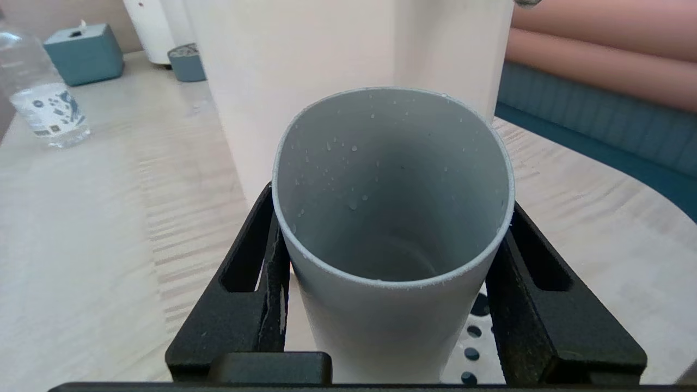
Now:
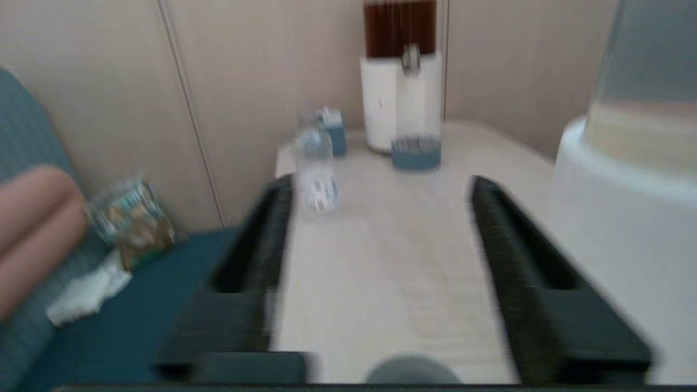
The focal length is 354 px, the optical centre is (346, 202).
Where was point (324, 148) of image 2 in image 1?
[32, 52]
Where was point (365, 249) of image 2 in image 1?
[112, 167]
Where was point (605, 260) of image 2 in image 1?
[218, 71]
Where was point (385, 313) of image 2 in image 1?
[116, 227]
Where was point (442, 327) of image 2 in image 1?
[181, 223]
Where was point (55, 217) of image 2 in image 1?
out of view
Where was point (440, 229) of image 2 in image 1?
[208, 129]
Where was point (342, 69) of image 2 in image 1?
out of view
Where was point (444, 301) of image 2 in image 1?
[190, 197]
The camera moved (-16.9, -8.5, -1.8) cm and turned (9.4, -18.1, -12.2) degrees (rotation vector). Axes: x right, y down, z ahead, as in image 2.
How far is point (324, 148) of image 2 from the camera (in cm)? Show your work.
In image 1: (32, 52)
Lens distortion: small
With the camera's turn undone = (32, 52) rotated by (-9.4, 18.1, 12.2) degrees = (225, 98)
Shift in x = 225 - 324 = -99 px
Pixels from centre = 225 - 346 = -121 px
Depth = (focal length · move right - pixels from centre · move ahead) / shift = (354 · (-16.9) - (-121) · (-1.8)) / (-99) = (-5982.6 - 217.8) / (-99) = -6200.4 / (-99) = 62.6 cm
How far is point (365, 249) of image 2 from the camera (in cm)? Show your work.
In image 1: (112, 167)
Lens distortion: small
With the camera's turn undone = (112, 167) rotated by (-9.4, 18.1, 12.2) degrees = (254, 195)
Shift in x = 254 - 365 = -111 px
Pixels from centre = 254 - 346 = -92 px
Depth = (focal length · move right - pixels from centre · move ahead) / shift = (354 · (-16.9) - (-92) · (-1.8)) / (-111) = (-5982.6 - 165.6) / (-111) = -6148.2 / (-111) = 55.4 cm
